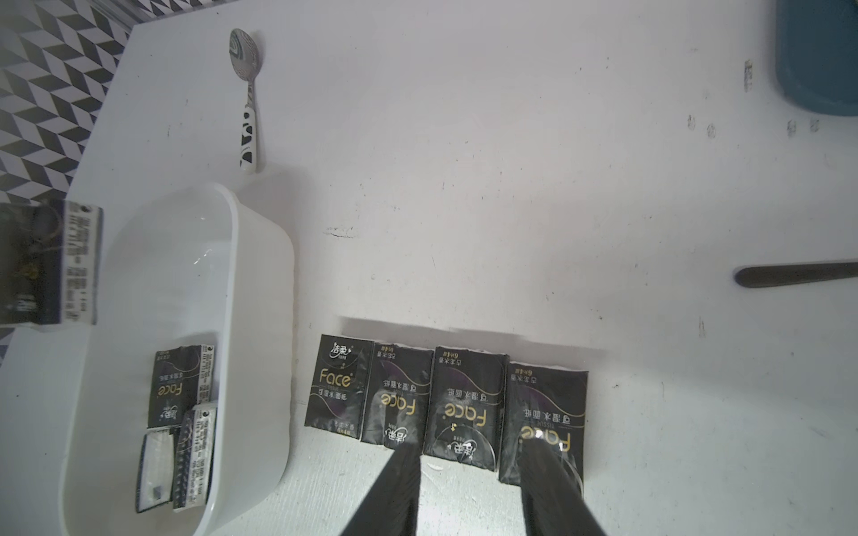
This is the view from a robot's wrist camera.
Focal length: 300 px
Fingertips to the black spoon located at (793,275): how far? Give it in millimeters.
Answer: about 202 millimetres
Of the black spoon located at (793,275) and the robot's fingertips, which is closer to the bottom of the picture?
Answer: the robot's fingertips
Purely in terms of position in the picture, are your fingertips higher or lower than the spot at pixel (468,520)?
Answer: higher
